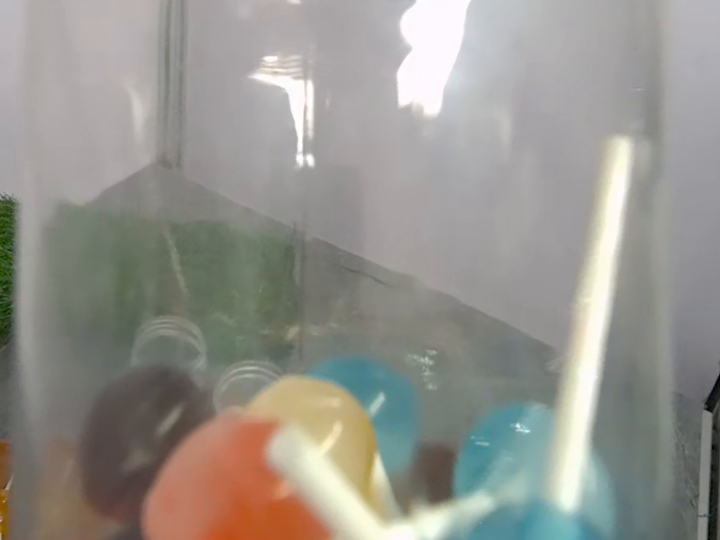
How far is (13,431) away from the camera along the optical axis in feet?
1.599

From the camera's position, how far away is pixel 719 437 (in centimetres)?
66.5

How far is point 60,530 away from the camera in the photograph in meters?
0.073

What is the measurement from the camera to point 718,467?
0.629m

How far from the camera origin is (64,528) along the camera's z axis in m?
0.073

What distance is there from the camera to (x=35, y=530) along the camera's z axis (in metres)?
0.078
